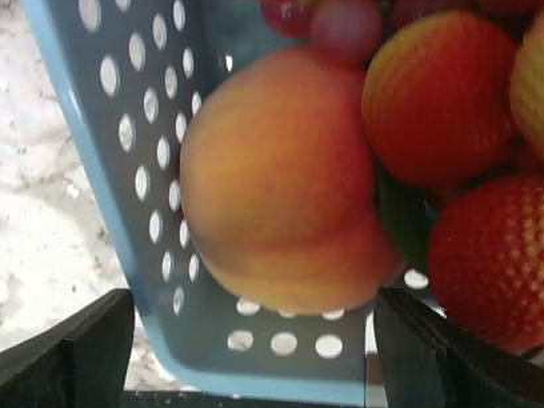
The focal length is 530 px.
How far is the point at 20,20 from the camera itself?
0.643 ft

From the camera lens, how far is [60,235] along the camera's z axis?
25.8 centimetres

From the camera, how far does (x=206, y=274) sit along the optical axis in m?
0.18

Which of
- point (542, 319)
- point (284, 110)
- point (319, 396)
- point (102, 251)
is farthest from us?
point (102, 251)

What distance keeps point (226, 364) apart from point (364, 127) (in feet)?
0.27

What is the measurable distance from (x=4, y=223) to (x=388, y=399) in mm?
210

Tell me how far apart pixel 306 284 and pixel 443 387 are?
0.06 meters

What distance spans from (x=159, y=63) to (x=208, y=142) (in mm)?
29

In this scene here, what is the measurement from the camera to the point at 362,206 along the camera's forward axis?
13.4 cm

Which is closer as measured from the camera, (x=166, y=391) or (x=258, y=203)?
(x=258, y=203)

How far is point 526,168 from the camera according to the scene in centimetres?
12.5

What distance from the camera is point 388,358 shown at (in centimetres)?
13.1

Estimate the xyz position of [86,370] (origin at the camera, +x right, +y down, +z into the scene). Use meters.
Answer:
(-0.038, 0.034, 0.107)

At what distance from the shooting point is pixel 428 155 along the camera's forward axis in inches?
4.85

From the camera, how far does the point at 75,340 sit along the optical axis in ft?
0.34

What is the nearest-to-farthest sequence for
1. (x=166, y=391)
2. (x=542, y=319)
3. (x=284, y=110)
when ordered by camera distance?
(x=542, y=319)
(x=284, y=110)
(x=166, y=391)

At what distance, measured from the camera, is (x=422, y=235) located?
5.51 inches

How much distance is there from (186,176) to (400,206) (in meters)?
0.06

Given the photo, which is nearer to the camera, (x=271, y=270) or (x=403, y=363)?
(x=403, y=363)

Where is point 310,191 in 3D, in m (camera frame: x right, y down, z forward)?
(0.009, -0.003, 0.129)

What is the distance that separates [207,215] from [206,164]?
13 mm

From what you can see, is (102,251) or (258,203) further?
(102,251)

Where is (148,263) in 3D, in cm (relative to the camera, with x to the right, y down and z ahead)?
(-3.4, 1.6, 14.5)
